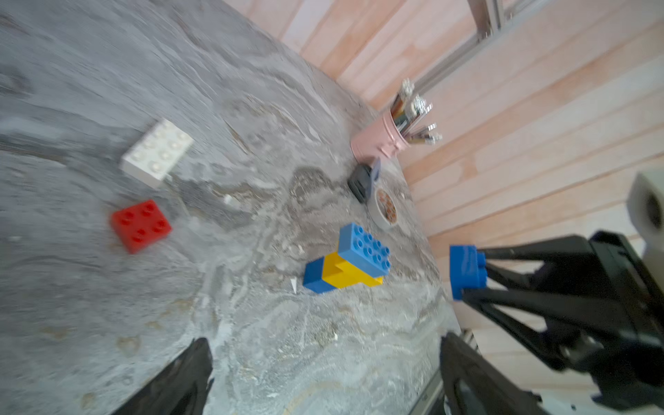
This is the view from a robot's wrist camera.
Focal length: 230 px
more remote of point (x=211, y=220) and point (x=534, y=23) ... point (x=534, y=23)
depth gap point (x=467, y=38) vs point (x=575, y=99) ... 0.10 meters
nearer of point (x=399, y=162) and point (x=188, y=251) ... point (x=188, y=251)
distance camera to point (x=64, y=142) ... 0.20 meters
estimated 3D distance, point (x=188, y=251) to point (x=399, y=162) ... 0.74 meters
straight-line distance point (x=467, y=38) to point (x=211, y=220) ... 0.80 meters
